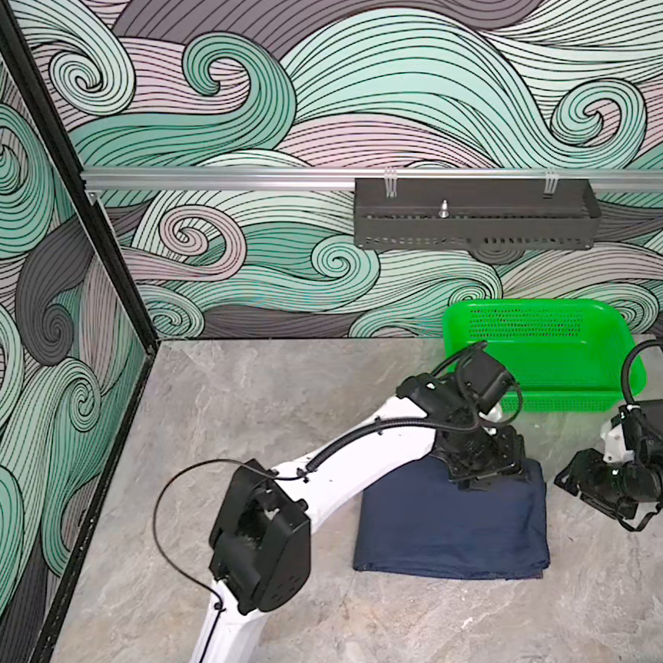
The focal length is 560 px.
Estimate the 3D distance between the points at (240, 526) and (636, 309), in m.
1.036
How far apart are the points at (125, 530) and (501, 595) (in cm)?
63.8
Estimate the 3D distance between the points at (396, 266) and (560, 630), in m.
0.731
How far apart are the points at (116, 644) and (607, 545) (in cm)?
78.8
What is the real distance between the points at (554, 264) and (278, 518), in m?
0.873
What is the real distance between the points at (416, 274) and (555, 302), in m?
0.314
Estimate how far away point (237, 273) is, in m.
1.165
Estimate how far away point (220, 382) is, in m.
1.176
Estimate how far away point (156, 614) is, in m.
0.855
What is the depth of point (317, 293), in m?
1.202
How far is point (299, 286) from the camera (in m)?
1.193
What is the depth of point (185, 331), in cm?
128.1
